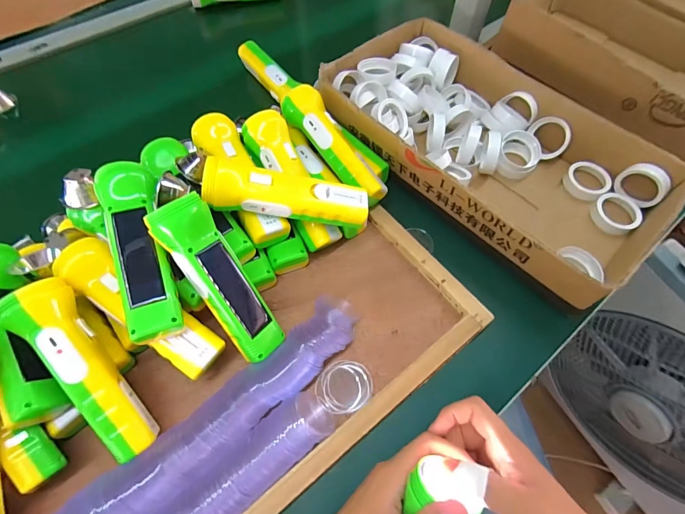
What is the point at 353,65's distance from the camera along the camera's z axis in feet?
1.647

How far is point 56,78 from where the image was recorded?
0.636 metres

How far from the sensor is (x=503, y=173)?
0.498 metres

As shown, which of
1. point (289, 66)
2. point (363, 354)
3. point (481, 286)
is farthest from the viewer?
point (289, 66)

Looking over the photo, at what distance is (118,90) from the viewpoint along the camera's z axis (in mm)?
706

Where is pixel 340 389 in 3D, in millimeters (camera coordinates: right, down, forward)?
(-2, 130, 363)

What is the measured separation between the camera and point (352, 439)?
0.334 meters

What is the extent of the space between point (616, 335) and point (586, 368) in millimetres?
109

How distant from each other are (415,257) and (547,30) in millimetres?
411

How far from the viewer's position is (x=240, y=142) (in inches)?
16.55

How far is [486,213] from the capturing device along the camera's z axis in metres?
0.391

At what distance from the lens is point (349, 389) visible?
14.33 inches

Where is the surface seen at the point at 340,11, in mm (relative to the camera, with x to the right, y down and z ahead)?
(-4, -600, 903)

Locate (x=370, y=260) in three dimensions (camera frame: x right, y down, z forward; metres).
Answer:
(0.033, 0.004, 0.433)

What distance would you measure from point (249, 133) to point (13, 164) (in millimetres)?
444

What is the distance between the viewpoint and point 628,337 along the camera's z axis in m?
0.536

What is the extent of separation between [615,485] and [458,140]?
27.29 inches

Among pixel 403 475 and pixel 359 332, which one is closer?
pixel 403 475

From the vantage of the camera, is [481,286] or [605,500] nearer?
[481,286]

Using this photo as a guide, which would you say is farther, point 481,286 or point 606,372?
point 606,372

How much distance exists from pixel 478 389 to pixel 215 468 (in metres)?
0.288

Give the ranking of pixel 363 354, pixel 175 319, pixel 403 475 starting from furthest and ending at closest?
pixel 363 354 > pixel 175 319 > pixel 403 475

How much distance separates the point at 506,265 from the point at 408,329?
14.9cm
